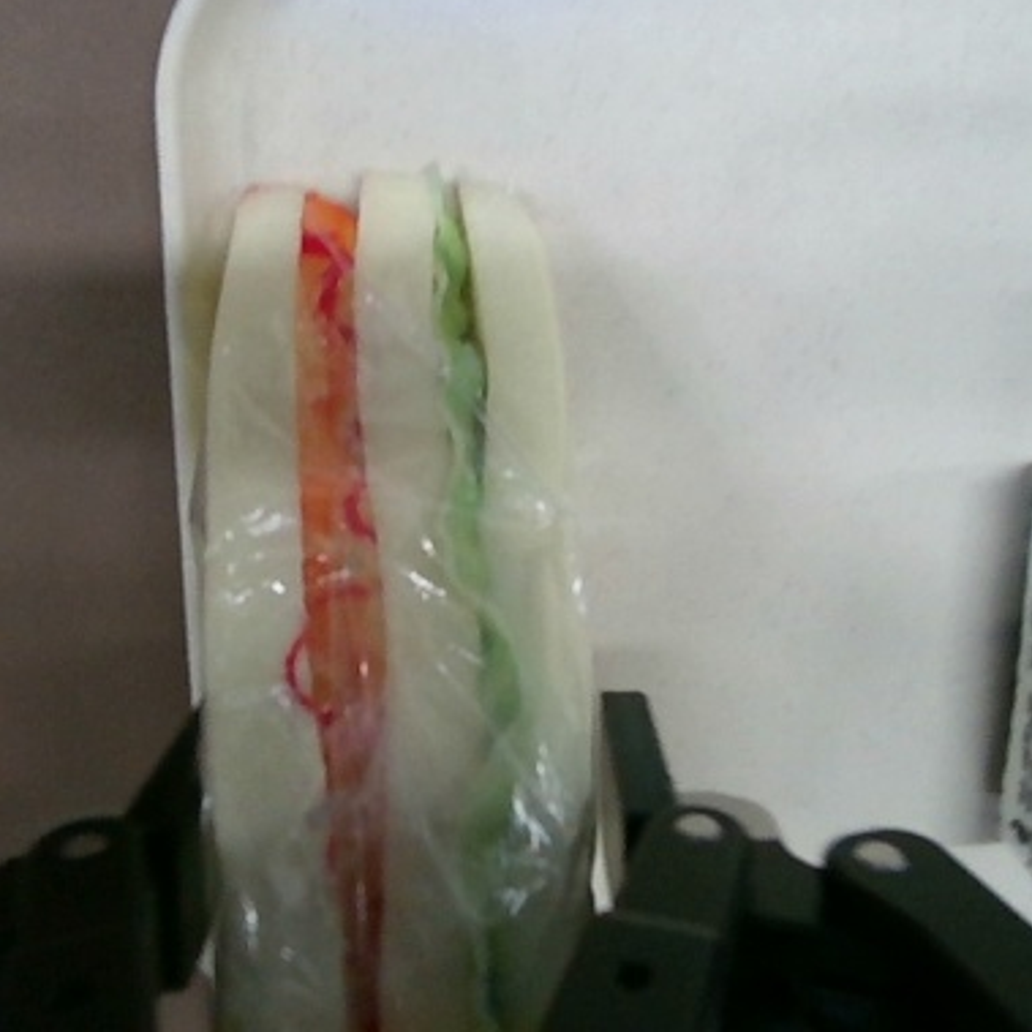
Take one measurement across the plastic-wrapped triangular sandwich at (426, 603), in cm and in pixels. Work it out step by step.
True size ≈ 5.0 cm
Edges: (196, 615), (582, 595)
Size in pixels = √((582 - 196)² + (615 - 595)²) = 387 px
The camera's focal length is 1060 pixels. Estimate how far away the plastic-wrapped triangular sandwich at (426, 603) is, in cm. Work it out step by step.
Depth = focal length · true size / size in pixels = 1060 · 5.0 / 387 = 13.7 cm
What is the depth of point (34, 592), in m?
0.19
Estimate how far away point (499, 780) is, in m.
0.13
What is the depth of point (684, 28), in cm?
17.4
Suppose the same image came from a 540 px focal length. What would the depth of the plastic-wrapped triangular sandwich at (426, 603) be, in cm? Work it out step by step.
Depth = focal length · true size / size in pixels = 540 · 5.0 / 387 = 7.0 cm
